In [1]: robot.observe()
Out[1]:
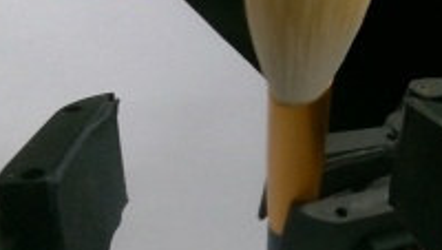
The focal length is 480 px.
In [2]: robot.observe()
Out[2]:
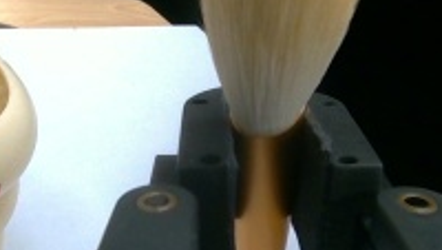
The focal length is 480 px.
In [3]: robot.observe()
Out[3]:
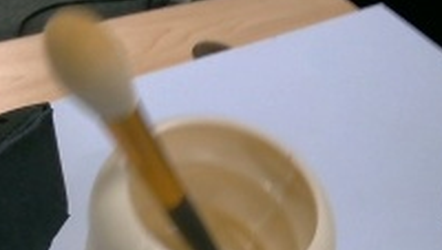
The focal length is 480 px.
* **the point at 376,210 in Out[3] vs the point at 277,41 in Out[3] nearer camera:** the point at 376,210 in Out[3]
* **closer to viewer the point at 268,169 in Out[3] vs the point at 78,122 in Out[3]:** the point at 268,169 in Out[3]
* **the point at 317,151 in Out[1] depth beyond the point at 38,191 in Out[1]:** 3 cm
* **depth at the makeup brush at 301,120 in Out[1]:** 10 cm
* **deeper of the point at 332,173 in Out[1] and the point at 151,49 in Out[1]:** the point at 151,49 in Out[1]
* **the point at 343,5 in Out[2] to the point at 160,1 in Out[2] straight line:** 155 cm
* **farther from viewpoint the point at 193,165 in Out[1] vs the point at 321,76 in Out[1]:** the point at 193,165 in Out[1]
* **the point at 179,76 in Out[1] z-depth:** 45 cm
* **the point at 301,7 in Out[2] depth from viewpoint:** 8 cm
